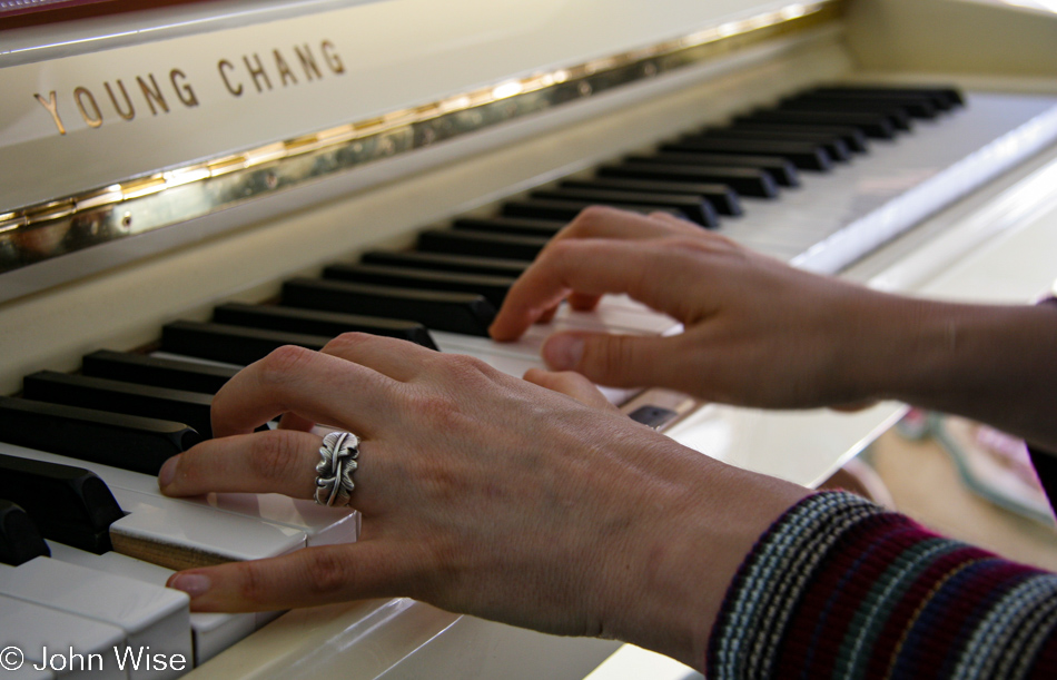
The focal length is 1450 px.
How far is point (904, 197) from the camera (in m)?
0.67
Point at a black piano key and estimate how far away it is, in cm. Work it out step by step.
Location: (319, 323)
Edges: (213, 312), (428, 334)
Size in the image = sqrt((428 - 213)**2 + (334 - 312)**2) = 216 px
Real size ~ 7.6 cm
Depth = focal length * real size / size in the image = 1450 * 7.6 / 216 = 51.0 cm
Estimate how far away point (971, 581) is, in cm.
35.3
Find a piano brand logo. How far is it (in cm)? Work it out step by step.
Location: (185, 91)
Edges: (45, 111), (341, 58)
Size in the image = sqrt((341 - 45)**2 + (111 - 58)**2) = 301 px
Real size ~ 10.4 cm
Depth = focal length * real size / size in the image = 1450 * 10.4 / 301 = 50.1 cm
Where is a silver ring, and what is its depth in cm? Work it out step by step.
Location: (337, 469)
Edges: (329, 506), (344, 432)
Size in the image = sqrt((344 - 329)**2 + (506 - 432)**2) = 76 px
Real size ~ 2.0 cm
Depth = focal length * real size / size in the image = 1450 * 2.0 / 76 = 38.2 cm
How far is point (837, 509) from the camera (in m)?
0.37
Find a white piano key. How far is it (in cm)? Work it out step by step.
Location: (155, 574)
Edges: (48, 541), (244, 637)
Size in the image = sqrt((244 - 48)**2 + (637 - 541)**2) = 218 px
Real size ~ 5.4 cm
Depth = focal length * real size / size in the image = 1450 * 5.4 / 218 = 35.9 cm
